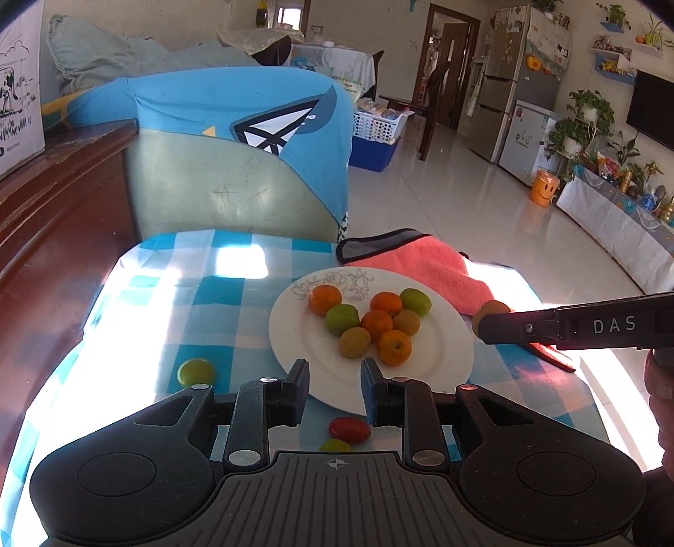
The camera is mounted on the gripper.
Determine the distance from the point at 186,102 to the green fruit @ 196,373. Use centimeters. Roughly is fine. Roughly 32 cm.
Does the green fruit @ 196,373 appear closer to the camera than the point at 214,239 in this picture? yes
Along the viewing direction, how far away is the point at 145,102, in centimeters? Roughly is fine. I'd say 29 cm.
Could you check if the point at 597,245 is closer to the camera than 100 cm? no
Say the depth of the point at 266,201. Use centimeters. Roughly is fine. I'd say 41 cm.
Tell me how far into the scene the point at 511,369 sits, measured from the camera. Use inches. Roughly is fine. The depth is 12 in.
